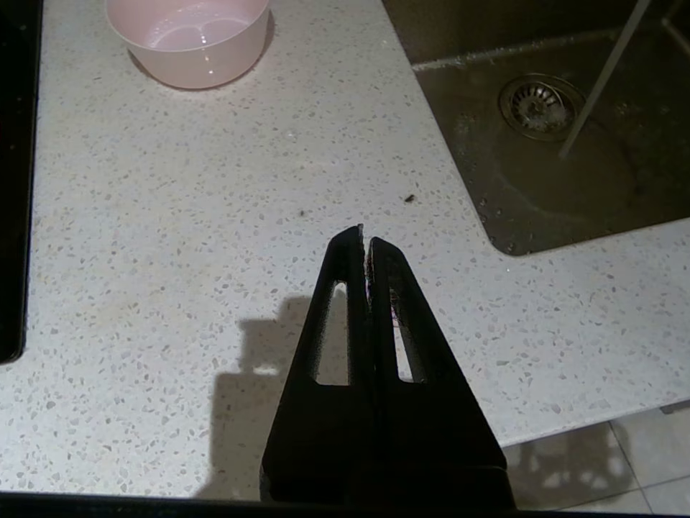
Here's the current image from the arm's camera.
How far does point column 386, row 183 lie from the point of view of this shot (m)? Answer in JSON.
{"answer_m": 0.317}
What distance is point column 13, row 385 from the camera at (m)? Answer in JSON.
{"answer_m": 0.255}
How far does the camera sit from point column 237, row 314 (m)? Answer in JSON.
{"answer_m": 0.275}
Estimate the camera's range to point column 348, row 29. (in m) Answer in JSON.
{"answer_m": 0.385}
What's the depth to point column 297, row 140 (m)? Answer in JSON.
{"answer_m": 0.333}
How far is point column 351, row 152 from where the picture was taken (m)? Answer in JSON.
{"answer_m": 0.328}
What's the 3D distance point column 297, row 140 to point column 237, row 314 (m)? Answer in JSON.
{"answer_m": 0.135}
